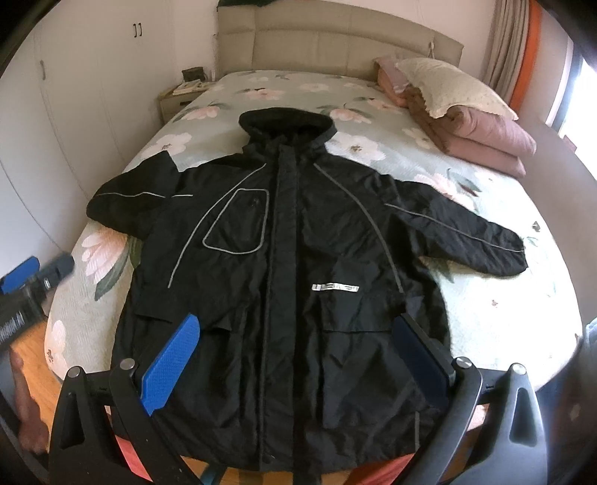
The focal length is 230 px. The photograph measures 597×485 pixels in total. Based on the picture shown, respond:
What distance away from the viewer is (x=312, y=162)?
548 millimetres

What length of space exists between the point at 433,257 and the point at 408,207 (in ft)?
0.421

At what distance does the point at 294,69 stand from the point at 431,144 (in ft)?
3.822

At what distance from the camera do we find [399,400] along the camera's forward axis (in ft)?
0.827

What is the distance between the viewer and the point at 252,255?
15.10 inches

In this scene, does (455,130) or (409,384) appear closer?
(409,384)

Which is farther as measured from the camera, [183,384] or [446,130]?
[446,130]

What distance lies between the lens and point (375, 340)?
30.9 centimetres

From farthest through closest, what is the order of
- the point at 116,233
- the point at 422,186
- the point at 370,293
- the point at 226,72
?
1. the point at 226,72
2. the point at 422,186
3. the point at 116,233
4. the point at 370,293

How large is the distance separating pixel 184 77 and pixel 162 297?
2.095 metres

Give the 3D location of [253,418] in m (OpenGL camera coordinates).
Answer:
(-0.059, -0.226, -0.241)

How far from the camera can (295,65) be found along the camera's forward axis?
1.267 m

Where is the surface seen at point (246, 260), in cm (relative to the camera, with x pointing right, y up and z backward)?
(-8.6, -2.0, -37.7)

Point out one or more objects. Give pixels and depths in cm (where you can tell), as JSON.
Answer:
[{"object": "floral bed", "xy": [503, 306]}, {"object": "black jacket", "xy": [284, 261], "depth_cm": 38.2}]

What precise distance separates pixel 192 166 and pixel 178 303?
41.1 cm

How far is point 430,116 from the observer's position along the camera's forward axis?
0.791 metres

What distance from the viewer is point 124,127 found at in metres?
1.069

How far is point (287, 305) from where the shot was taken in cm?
33.7
